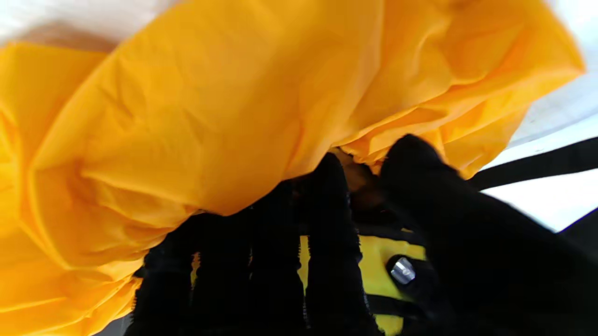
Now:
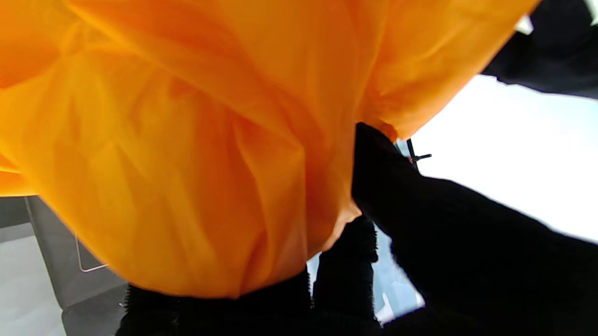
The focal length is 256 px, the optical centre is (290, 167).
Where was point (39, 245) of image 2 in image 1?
out of view
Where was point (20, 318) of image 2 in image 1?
out of view
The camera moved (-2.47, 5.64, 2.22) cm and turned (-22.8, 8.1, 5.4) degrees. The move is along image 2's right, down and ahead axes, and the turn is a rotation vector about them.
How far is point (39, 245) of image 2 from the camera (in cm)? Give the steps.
Match in image 1: out of view, so can't triangulate
Depth by eye ≈ 38.1 cm
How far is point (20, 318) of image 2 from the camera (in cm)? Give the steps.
Match in image 1: out of view, so can't triangulate
Depth by eye ≈ 35.5 cm
